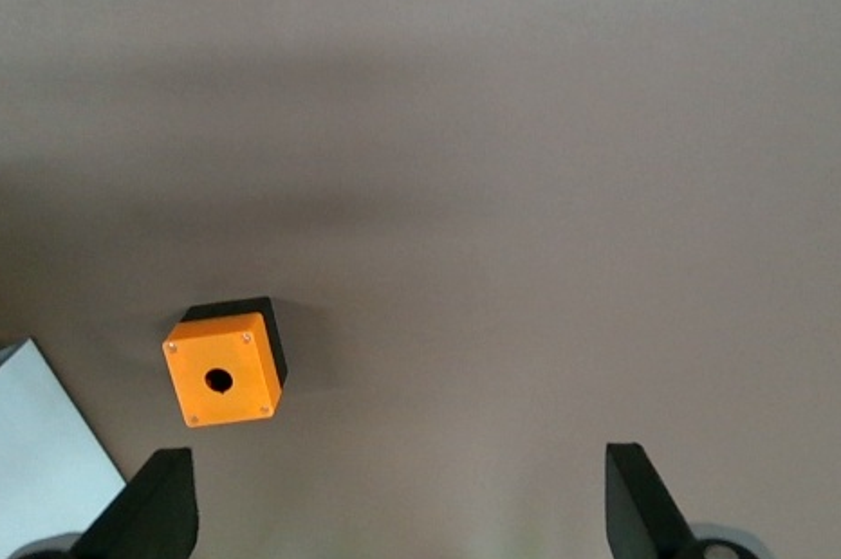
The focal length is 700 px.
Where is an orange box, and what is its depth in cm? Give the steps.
Position in the image: (222, 348)
Endpoints: (215, 303), (235, 420)
Apparent span = √((235 - 215)² + (420 - 303)²) = 119 px
Actual span ≈ 9.8 cm
Depth = focal length · actual span / apparent span = 700 · 9.8 / 119 = 57.6 cm
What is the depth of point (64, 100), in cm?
54.0
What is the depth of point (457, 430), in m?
0.637
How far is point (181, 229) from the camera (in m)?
0.573
